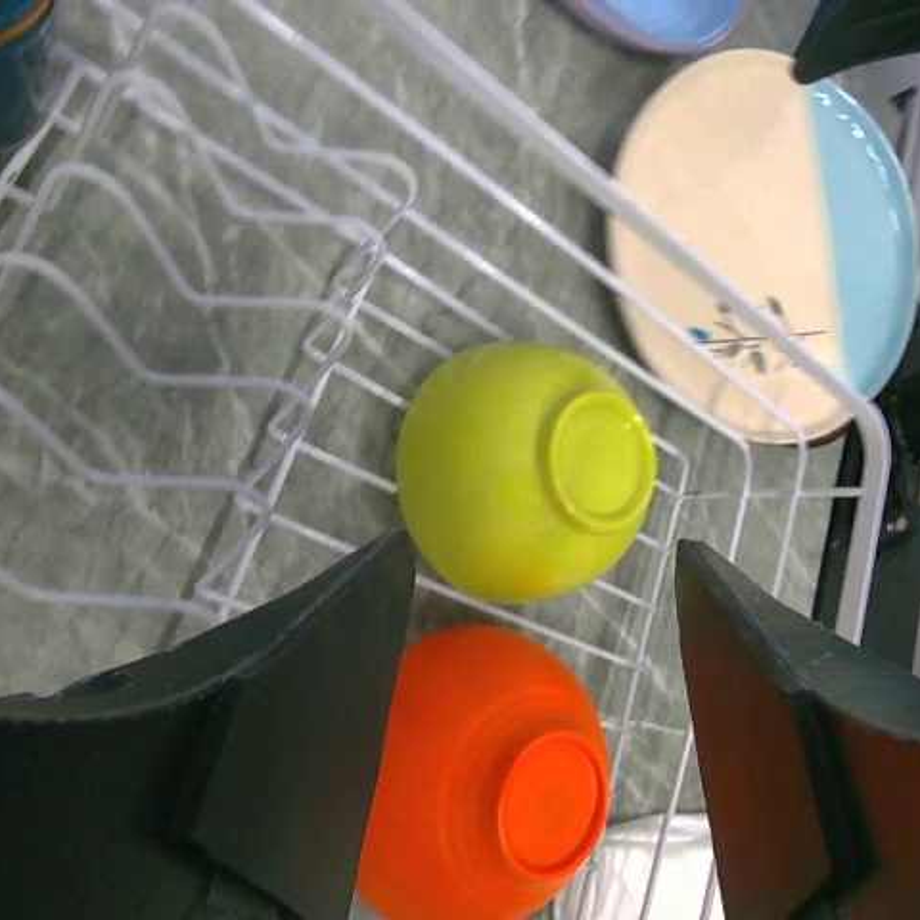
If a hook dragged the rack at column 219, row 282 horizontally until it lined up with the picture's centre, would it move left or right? right
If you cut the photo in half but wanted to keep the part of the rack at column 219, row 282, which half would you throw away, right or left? right
